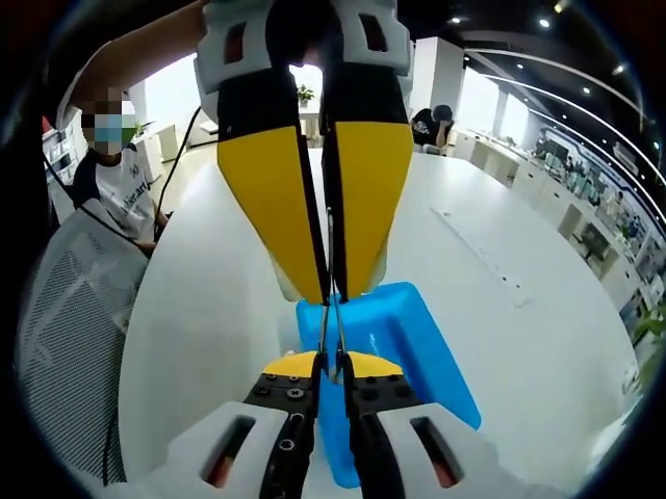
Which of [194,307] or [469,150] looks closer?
[194,307]

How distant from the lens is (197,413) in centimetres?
13.8

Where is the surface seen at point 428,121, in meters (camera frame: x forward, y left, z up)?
(1.723, -0.905, 1.299)

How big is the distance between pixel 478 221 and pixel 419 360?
1.298 ft

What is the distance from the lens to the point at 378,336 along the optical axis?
225mm

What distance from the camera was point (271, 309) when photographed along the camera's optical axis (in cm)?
24.4

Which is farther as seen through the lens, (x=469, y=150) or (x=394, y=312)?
(x=469, y=150)

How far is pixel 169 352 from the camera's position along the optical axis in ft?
0.585

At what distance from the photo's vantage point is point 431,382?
174 mm

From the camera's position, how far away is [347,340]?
0.718ft

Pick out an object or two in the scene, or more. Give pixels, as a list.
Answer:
- thin metal tweezers (331, 296)

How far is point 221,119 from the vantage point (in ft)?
0.143

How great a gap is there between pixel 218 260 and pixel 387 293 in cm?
24.2

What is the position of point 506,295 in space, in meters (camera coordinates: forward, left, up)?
(0.276, -0.279, -0.068)

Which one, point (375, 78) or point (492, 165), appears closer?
point (375, 78)

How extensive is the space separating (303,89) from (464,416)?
3.382 m

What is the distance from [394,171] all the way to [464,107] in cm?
482.7

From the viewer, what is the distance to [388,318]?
238 millimetres
